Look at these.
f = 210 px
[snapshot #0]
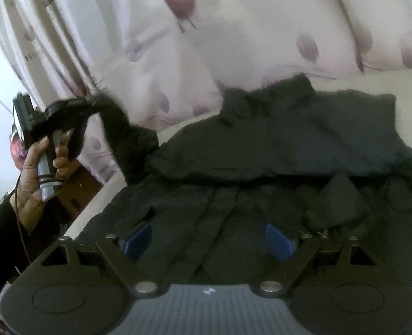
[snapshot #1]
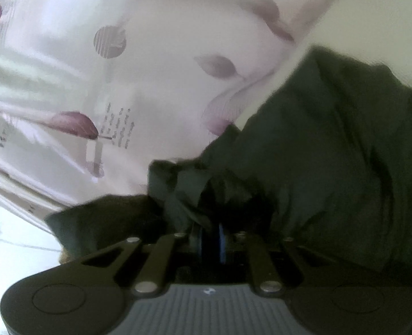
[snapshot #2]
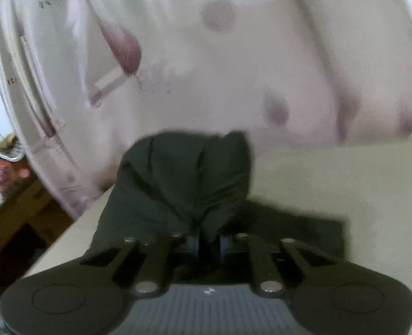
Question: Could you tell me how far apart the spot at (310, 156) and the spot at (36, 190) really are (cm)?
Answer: 122.2

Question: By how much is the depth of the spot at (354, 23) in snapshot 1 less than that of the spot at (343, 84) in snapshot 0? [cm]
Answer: 24.0

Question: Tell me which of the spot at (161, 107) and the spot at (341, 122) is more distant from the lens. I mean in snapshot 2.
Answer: spot at (161, 107)

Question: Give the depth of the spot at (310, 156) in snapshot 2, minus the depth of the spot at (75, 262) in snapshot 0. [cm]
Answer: 34.0

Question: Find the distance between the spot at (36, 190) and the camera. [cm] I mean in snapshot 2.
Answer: 85.7

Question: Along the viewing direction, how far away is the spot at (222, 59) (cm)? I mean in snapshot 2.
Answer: 39.3

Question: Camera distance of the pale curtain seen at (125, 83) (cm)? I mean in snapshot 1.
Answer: 42.2

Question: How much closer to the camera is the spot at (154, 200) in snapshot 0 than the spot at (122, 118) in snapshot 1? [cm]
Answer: 9.6

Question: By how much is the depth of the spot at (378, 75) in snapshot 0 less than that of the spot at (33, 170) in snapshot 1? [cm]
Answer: 25.3

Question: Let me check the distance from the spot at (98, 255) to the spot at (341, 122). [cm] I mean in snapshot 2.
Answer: 44.5

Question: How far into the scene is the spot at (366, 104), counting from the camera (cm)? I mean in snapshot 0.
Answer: 26.1

